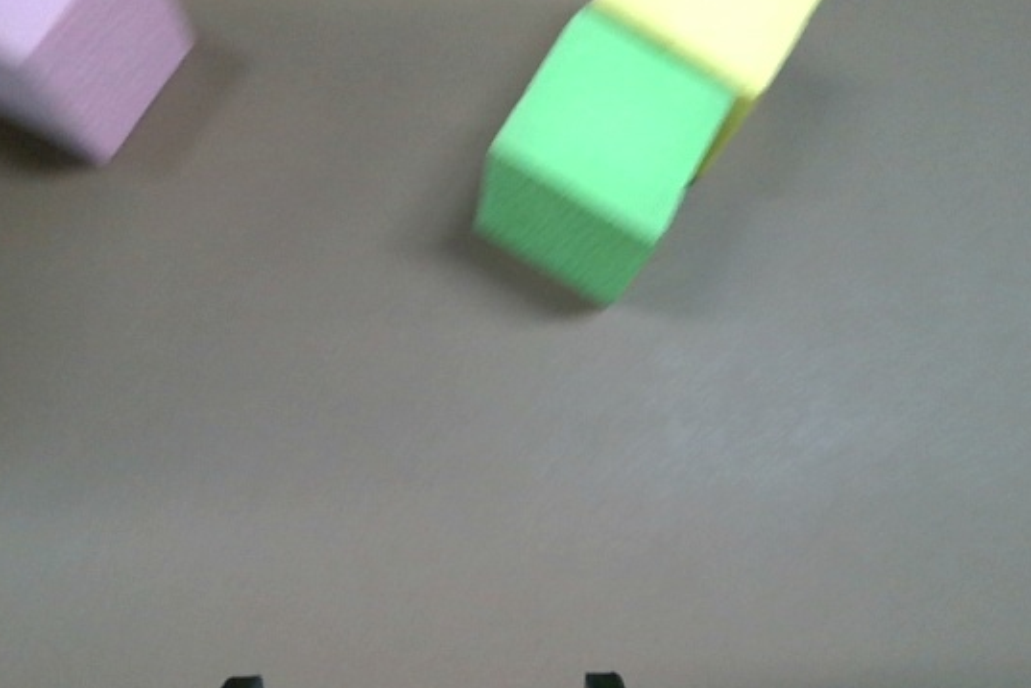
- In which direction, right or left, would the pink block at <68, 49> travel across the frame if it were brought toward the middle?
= right
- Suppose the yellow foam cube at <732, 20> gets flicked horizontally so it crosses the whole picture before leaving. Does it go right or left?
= left
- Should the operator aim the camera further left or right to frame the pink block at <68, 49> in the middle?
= left
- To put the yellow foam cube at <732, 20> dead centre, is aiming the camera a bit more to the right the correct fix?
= yes
